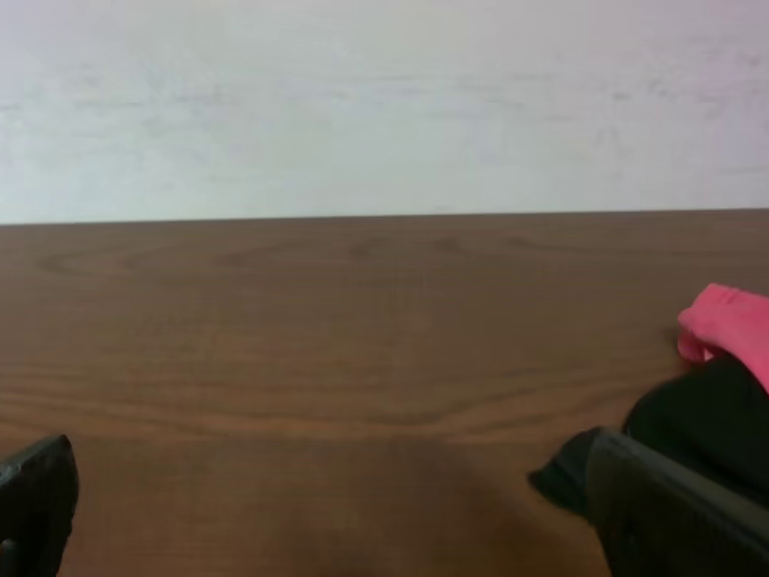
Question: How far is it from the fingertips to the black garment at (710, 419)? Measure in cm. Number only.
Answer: 29.9

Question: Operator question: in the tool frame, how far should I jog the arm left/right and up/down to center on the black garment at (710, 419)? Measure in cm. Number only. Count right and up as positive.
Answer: (21.8, -12.0)

